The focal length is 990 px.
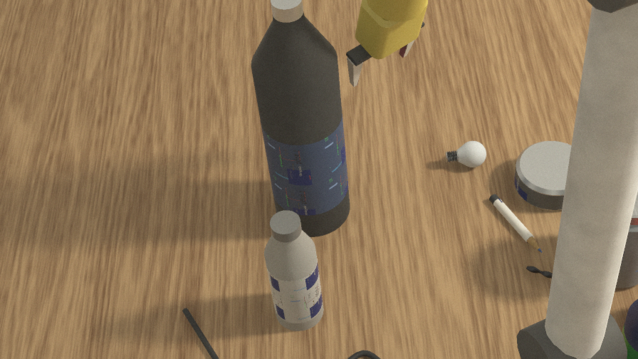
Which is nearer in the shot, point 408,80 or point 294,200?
point 294,200

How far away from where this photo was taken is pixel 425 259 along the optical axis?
111.8 cm

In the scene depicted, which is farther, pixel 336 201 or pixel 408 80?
pixel 408 80

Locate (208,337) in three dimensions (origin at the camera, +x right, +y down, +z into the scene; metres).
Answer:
(-0.119, 0.170, 1.072)

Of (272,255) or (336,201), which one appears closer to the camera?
(272,255)

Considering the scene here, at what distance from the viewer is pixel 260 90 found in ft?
3.278

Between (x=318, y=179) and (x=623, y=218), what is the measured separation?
42.8 centimetres

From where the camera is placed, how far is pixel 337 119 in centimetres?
104.3

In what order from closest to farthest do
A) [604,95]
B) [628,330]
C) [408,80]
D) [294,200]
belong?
[604,95] → [628,330] → [294,200] → [408,80]

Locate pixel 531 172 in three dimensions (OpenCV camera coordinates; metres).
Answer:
(0.244, -0.008, 1.144)

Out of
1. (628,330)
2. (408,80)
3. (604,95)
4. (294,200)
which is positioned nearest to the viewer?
(604,95)

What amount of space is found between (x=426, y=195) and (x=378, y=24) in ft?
0.915

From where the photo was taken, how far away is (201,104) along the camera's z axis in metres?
1.313

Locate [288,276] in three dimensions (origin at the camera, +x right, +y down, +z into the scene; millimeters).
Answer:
(-30, 97, 994)

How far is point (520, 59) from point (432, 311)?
1.375ft

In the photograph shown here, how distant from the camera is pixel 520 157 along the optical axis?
116.3 cm

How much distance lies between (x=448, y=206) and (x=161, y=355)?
37.2 centimetres

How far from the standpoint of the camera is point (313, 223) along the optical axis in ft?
3.715

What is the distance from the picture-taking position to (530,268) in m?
1.093

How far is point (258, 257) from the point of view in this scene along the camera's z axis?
1.138m

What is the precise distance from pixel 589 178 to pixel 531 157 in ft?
1.579

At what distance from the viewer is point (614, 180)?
67.5cm

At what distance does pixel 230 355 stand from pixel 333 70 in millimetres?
320
